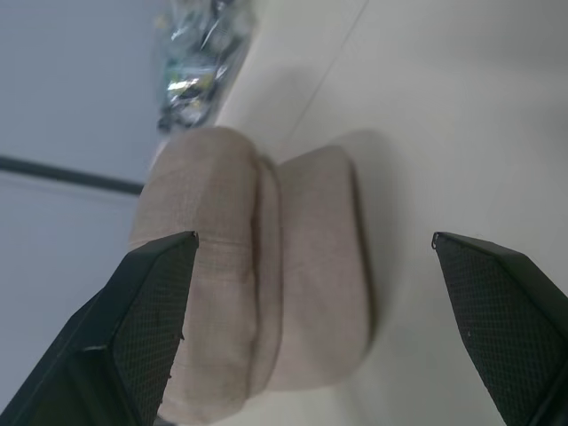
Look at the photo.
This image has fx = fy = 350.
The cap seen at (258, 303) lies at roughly 217 mm from the camera.
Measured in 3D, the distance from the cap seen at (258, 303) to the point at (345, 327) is 55 mm.
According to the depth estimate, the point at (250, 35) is 434 mm from the camera.
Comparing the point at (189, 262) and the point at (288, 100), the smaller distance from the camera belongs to the point at (189, 262).
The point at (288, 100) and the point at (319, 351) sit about 234 mm from each other.
